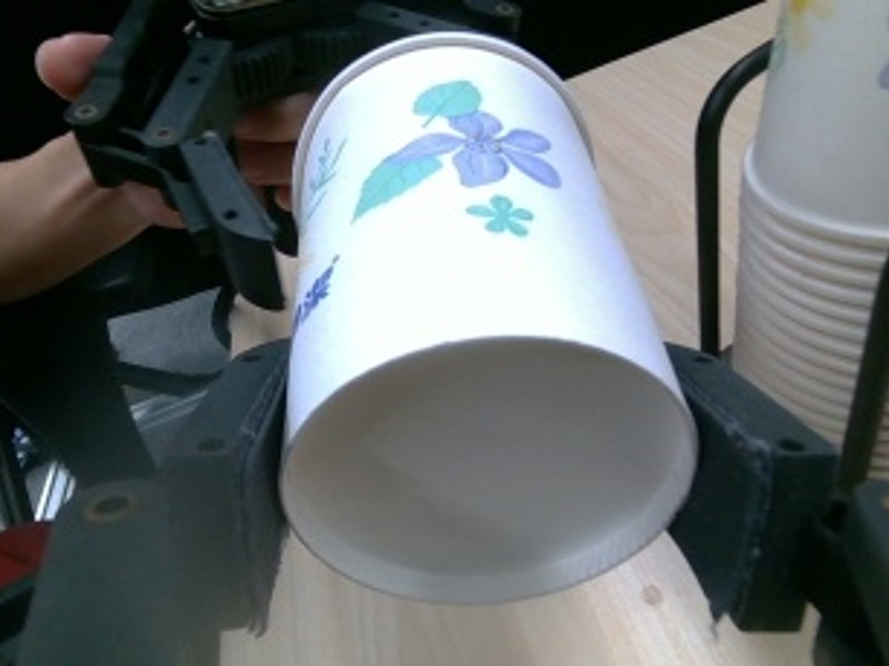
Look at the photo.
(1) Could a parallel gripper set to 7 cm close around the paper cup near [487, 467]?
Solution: yes
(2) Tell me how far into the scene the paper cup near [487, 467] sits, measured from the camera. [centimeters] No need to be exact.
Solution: 7
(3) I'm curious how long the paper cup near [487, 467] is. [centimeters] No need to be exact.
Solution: 9
